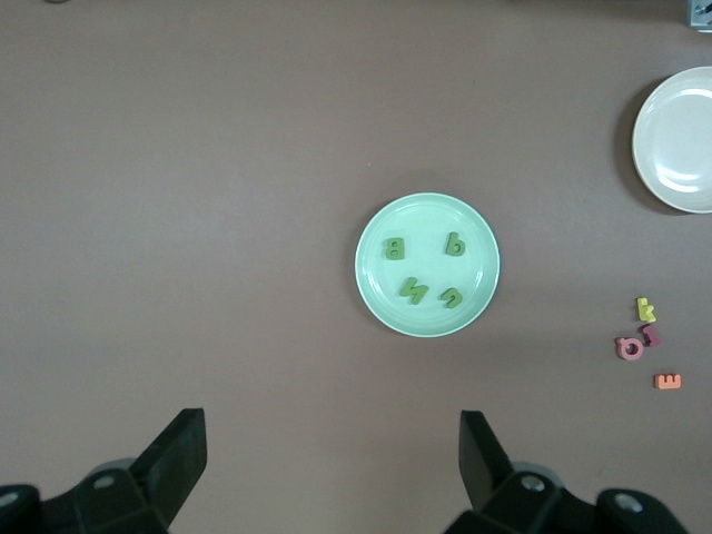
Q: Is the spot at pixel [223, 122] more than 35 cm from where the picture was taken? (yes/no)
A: yes
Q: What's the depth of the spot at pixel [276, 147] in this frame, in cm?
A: approx. 61.2 cm
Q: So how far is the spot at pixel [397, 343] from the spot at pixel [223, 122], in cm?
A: approx. 40.2 cm
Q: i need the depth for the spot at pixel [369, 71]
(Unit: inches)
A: approx. 23.9 in
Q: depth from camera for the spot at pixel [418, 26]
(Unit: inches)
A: approx. 23.8 in
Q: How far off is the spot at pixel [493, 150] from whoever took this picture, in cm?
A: approx. 61.5 cm
